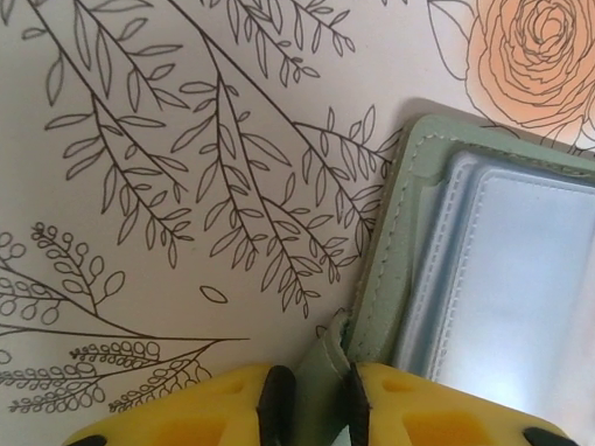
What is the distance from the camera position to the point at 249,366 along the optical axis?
89 millimetres

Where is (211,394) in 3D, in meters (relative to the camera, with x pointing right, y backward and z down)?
(-0.014, -0.077, 0.029)

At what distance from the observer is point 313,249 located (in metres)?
0.088

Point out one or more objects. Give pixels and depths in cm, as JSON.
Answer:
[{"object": "green strap", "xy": [323, 396], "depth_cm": 9.0}]

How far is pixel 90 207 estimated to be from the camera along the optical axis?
2.93 inches

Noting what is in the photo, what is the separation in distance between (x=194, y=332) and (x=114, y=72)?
0.156 ft

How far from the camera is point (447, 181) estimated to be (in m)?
0.089

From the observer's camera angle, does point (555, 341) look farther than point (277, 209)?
Yes

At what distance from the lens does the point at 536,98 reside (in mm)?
92

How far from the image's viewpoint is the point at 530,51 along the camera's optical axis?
0.291ft

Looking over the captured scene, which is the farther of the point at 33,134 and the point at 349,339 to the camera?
the point at 349,339

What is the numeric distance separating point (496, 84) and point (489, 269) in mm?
38

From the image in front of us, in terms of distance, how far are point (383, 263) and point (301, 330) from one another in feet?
0.071

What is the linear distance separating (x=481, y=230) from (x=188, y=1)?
0.069 m

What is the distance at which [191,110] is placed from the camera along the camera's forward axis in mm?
74

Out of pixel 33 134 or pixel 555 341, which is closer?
pixel 33 134

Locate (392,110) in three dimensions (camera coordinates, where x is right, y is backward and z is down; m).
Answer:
(0.018, -0.084, -0.021)

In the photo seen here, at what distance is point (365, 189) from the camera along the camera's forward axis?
8.7 centimetres
